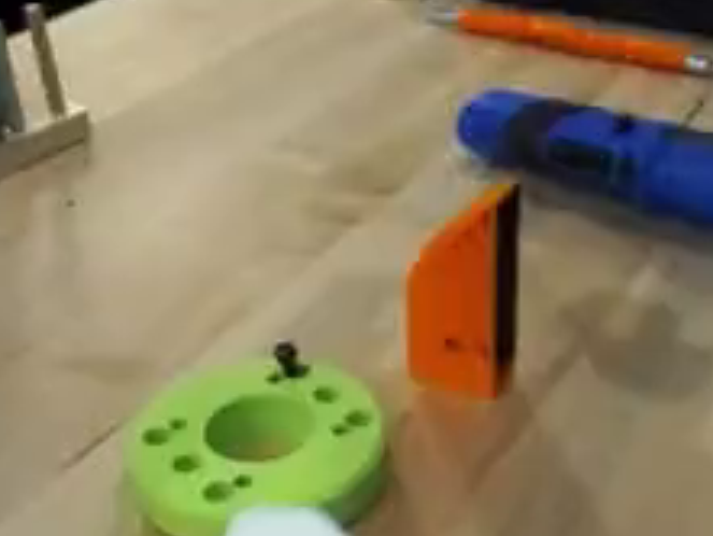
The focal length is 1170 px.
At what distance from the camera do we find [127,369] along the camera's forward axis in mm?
485

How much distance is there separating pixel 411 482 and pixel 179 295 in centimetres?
16.1

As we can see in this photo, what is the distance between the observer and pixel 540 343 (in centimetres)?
48.6

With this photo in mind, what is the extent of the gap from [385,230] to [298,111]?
0.147m

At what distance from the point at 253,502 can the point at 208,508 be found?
0.047ft

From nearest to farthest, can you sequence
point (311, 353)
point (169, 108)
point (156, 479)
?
point (156, 479) → point (311, 353) → point (169, 108)

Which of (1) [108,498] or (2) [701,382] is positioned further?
(2) [701,382]

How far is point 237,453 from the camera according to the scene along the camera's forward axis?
43.1 centimetres

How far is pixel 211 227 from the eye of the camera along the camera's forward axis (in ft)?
1.905

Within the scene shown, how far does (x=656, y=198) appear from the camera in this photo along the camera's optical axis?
55.6 centimetres

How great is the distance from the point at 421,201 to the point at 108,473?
0.754 ft

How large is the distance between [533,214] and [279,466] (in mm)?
235

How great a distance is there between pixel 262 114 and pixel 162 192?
102mm

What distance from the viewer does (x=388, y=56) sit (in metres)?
0.761

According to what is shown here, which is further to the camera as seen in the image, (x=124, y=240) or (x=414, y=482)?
(x=124, y=240)

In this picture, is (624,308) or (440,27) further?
(440,27)

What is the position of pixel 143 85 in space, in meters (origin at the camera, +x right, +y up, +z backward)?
(-0.121, 0.105, -0.729)

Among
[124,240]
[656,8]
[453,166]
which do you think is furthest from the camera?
[656,8]

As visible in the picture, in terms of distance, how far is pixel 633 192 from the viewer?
56.2 cm

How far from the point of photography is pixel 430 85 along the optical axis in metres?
0.720

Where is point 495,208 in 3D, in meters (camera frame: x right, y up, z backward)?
(0.050, 0.022, -0.424)

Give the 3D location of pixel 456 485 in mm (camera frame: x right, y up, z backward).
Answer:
(36, -78, -414)

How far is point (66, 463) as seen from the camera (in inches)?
17.24
